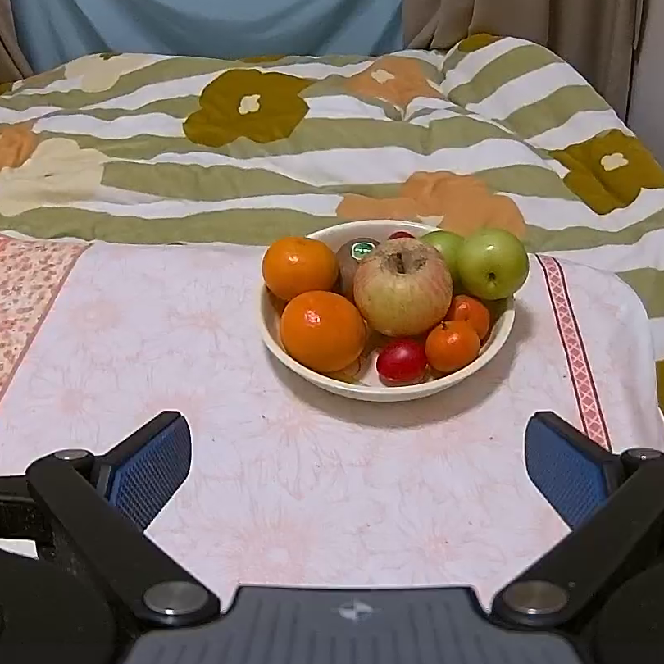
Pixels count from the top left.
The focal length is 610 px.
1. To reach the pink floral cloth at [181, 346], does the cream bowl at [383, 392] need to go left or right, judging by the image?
left
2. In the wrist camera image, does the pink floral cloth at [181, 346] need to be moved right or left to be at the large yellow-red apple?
right
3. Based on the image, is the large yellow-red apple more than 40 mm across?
yes
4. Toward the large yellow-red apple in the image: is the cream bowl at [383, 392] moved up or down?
up
